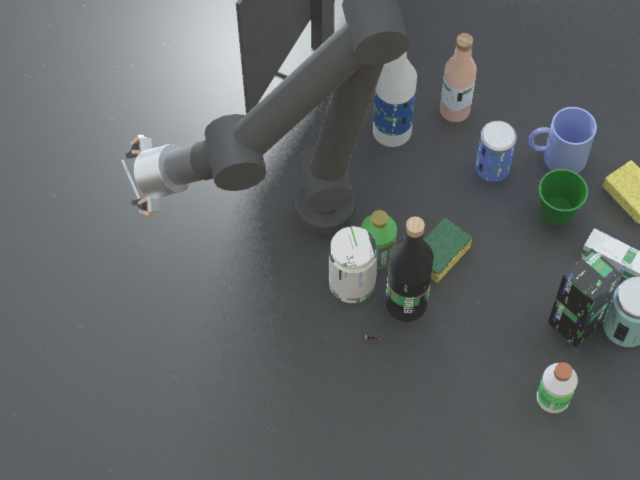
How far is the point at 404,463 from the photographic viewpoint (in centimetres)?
246.6

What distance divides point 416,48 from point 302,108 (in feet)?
2.244

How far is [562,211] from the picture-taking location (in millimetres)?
2609

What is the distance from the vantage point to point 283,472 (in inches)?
96.84

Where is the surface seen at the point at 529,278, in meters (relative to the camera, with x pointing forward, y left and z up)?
(2.632, -0.387, -0.071)

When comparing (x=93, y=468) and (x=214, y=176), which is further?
(x=93, y=468)

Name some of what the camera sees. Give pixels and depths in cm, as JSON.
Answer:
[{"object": "can", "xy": [495, 151], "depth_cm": 262.8}, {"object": "bottle", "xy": [409, 274], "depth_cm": 242.6}]

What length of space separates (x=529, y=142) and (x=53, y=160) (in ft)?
3.007

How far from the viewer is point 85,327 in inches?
101.99

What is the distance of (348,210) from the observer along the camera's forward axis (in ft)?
8.733

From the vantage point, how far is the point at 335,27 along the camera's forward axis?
289.0 cm

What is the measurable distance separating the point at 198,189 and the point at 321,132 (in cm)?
36.1

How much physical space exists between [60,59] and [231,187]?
0.713 meters

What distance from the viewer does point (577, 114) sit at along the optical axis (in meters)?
2.687

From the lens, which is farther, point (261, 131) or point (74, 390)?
point (74, 390)

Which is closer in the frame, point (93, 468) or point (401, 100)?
point (93, 468)

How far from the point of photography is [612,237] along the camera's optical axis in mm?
2627

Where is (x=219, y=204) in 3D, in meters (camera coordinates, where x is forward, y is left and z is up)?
(2.709, 0.191, 0.068)
